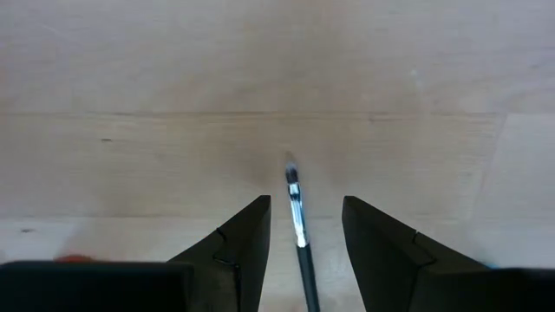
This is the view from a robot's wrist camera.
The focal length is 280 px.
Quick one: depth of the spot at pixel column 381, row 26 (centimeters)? Estimated at 9.1 centimeters.
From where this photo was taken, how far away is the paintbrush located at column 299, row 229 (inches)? The depth is 4.8 inches.
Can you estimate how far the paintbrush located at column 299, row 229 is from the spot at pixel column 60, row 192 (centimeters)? About 10.4 centimeters apart.
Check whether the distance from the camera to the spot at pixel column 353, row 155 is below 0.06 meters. no
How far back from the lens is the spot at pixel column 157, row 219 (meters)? Around 0.125 meters.
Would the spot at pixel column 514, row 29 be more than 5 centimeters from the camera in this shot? yes
